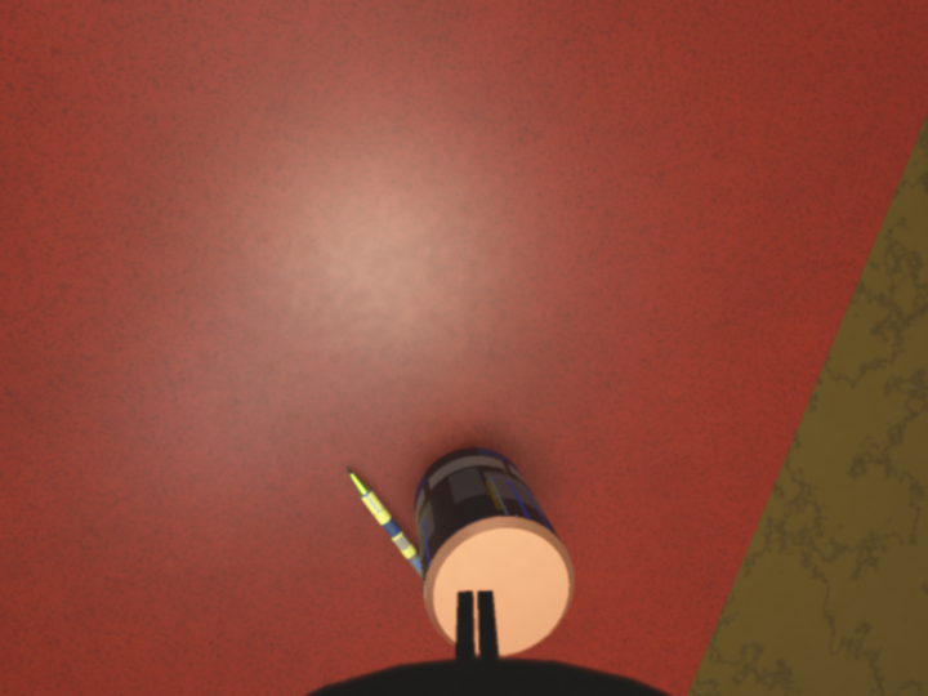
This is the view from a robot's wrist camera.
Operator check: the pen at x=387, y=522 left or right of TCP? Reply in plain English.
Aligning the TCP with the pen at x=387, y=522 requires a shift to the left.
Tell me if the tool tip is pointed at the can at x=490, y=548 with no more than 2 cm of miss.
no
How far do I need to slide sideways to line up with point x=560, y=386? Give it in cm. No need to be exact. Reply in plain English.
Measured left/right from the fingertips, point x=560, y=386 sits 6 cm to the right.
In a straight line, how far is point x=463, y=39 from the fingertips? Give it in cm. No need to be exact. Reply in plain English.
Straight-line range from the fingertips to point x=463, y=39: 32 cm.
